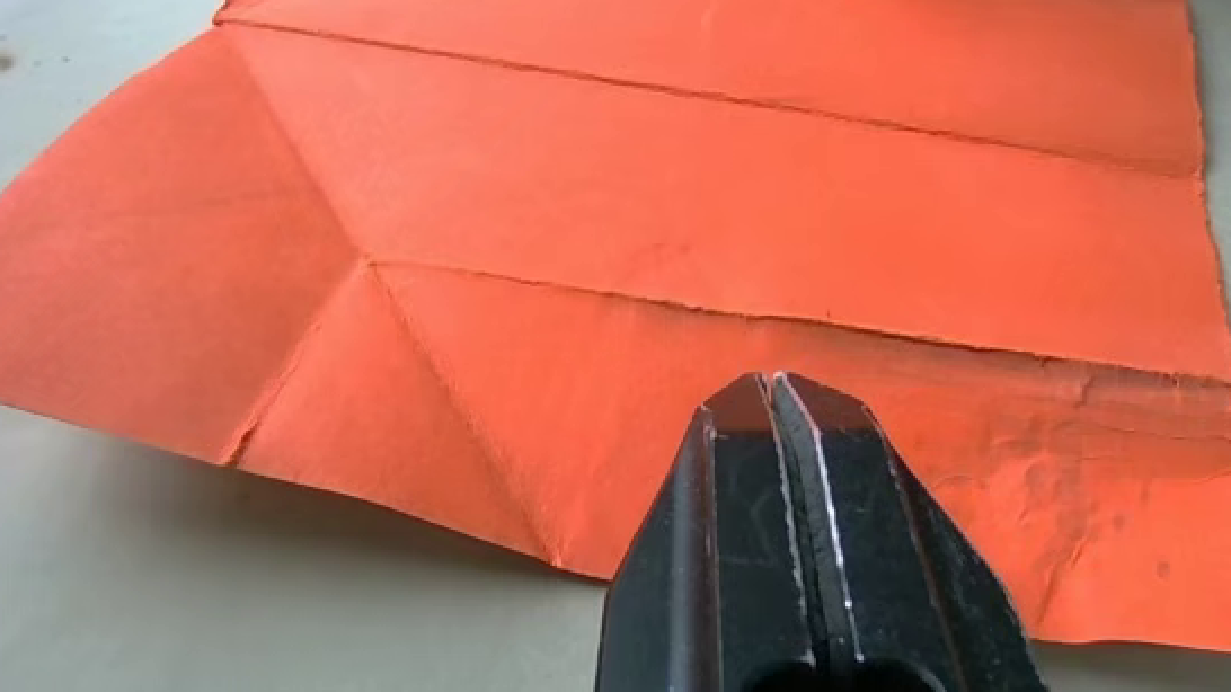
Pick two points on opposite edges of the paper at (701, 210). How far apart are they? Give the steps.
Physical span ≈ 14.5 cm
Opposite edges: (42, 153), (1217, 256)
Span in the image = √((1217 - 42)² + (256 - 153)²) = 1180 px
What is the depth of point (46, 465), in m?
0.095
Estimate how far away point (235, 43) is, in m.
0.128
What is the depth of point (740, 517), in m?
0.065
